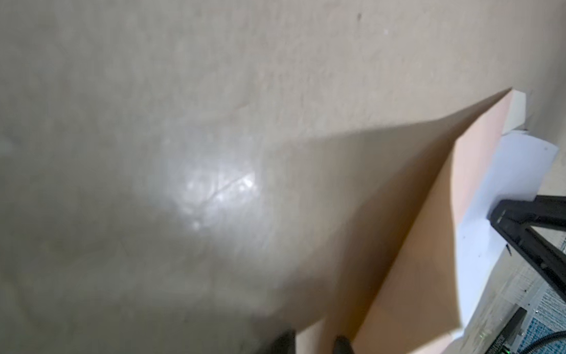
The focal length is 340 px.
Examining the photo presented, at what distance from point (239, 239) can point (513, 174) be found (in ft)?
0.506

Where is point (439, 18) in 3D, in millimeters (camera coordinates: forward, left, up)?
(81, -39, 37)

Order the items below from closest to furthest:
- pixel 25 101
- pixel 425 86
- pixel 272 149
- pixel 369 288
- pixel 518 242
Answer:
1. pixel 25 101
2. pixel 272 149
3. pixel 425 86
4. pixel 369 288
5. pixel 518 242

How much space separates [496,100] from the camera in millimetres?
123

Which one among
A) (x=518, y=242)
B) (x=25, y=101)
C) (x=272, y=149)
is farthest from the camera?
(x=518, y=242)

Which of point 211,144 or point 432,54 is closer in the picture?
point 211,144

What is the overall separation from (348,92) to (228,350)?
61 mm

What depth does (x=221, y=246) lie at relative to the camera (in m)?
0.068

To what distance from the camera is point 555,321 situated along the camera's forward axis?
633mm

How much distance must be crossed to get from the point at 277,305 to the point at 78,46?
0.221 ft

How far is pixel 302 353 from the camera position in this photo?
4.14 inches

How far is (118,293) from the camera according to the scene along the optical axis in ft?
0.192

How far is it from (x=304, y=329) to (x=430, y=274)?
0.135 feet

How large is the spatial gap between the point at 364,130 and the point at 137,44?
2.04 inches

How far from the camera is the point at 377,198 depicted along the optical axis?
97 millimetres

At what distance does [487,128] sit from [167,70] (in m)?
0.120

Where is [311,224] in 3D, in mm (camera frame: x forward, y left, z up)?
(82, -7, -10)

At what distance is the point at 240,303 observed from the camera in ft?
0.256

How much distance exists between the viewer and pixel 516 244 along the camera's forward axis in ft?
0.545

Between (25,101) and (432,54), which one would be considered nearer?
(25,101)

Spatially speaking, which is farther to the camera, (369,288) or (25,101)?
(369,288)

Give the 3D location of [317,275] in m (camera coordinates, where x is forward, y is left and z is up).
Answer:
(0.093, -0.010, -0.025)

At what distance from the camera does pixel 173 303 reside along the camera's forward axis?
6.7cm
